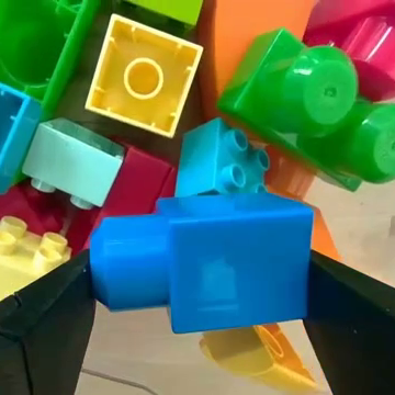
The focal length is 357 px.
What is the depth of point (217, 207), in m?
0.10
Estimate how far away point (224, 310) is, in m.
0.09
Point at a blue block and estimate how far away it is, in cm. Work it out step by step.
Position in the image: (201, 263)
Edges: (91, 270), (309, 257)
Size in the image = √((309 − 91)² + (270 − 257)²) = 218 px
Real size ≈ 5.7 cm
Depth = focal length × real size / size in the image = 357 × 5.7 / 218 = 9.3 cm
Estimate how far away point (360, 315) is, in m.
0.07
